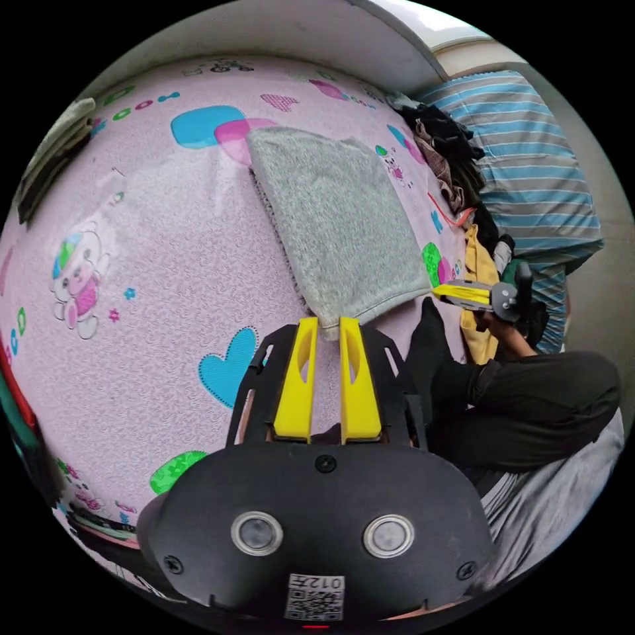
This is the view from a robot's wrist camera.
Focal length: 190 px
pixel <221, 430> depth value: 22.4 centimetres
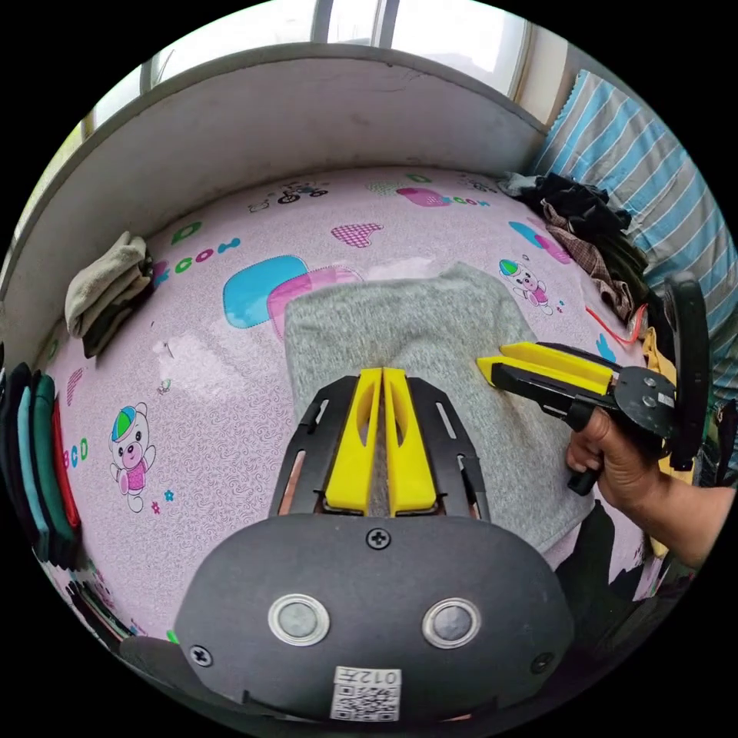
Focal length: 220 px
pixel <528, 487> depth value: 17.4 centimetres
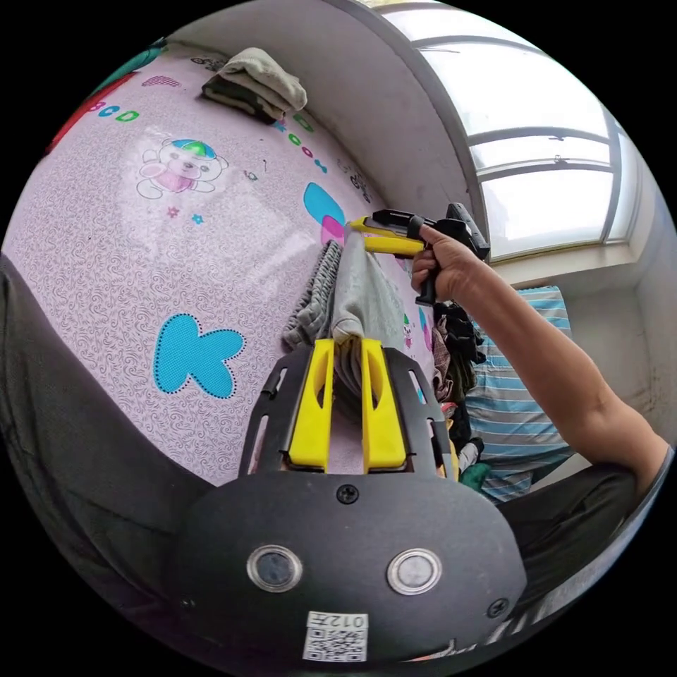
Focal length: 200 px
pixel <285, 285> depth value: 31.6 centimetres
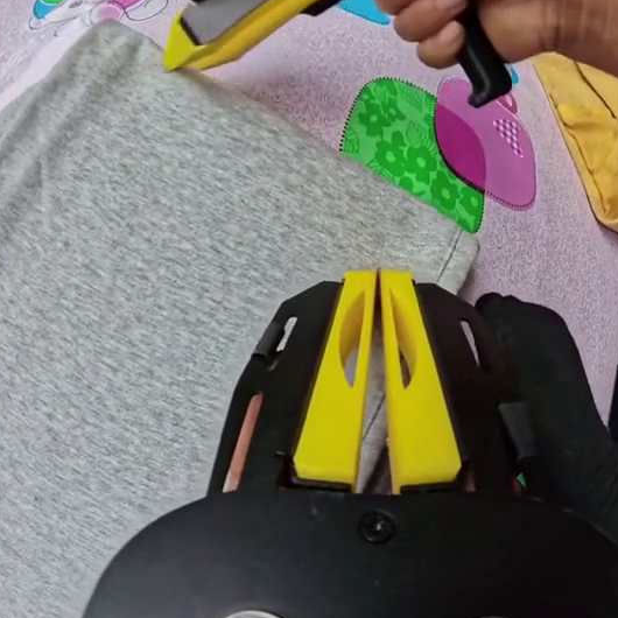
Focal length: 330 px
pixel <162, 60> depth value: 18.1 centimetres
